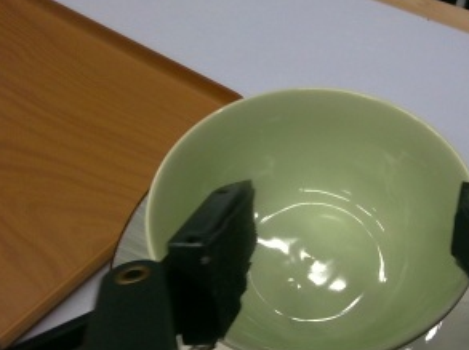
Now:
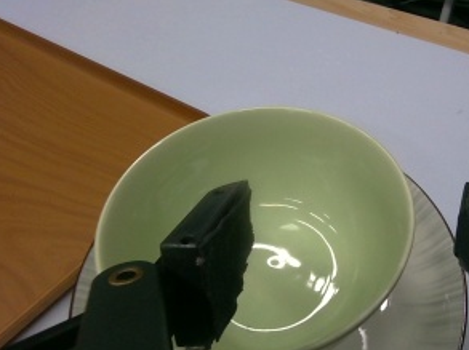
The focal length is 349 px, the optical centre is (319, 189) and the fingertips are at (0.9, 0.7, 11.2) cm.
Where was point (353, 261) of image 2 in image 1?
[401, 256]
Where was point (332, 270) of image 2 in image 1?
[377, 266]
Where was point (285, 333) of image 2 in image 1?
[321, 325]
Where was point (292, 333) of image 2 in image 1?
[330, 327]
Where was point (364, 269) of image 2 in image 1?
[414, 266]
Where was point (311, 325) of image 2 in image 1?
[349, 320]
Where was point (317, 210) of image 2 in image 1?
[365, 203]
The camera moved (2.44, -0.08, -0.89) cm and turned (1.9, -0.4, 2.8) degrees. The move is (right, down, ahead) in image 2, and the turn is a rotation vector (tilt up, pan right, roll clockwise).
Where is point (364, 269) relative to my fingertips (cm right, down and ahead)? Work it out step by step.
Match in image 1: (414, 266)
Lens distortion: small
Corrected for the turn = (414, 266) rotated by (-1.9, 0.4, -2.8) degrees = (421, 274)
Parallax in x = 421 − 364 = 57 px
Pixels from centre = 421 − 319 = 102 px
Depth = (focal length × move right − pixels from centre × move ahead) ÷ parallax = (349 × 2.44 − 102 × (-0.89)) ÷ 57 = (851.56 − (-90.78)) ÷ 57 = 942.34 ÷ 57 = 16.5 cm
Right of the camera = (x − centre x) × depth ÷ focal length = (364 − 319) × 16.5 ÷ 349 = 2.1 cm
Down from the camera = (y − centre y) × depth ÷ focal length = (269 − 189) × 16.5 ÷ 349 = 3.8 cm
Offset = (right, down, depth) − fingertips = (2.1, 3.8, 16.5) − (0.9, 0.7, 11.2) = (1.2, 3.1, 5.3) cm
Would closing now pinch that exact spot? no
